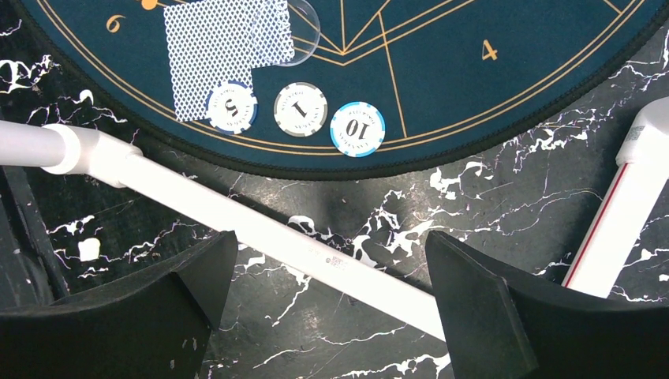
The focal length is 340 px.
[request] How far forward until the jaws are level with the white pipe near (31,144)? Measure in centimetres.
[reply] Looking down the gripper's axis, the fingertips are behind the white pipe near (31,144) by 7.2 centimetres.
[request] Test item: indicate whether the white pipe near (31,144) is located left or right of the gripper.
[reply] To bring the tool in line with the white pipe near (31,144), nudge it left.
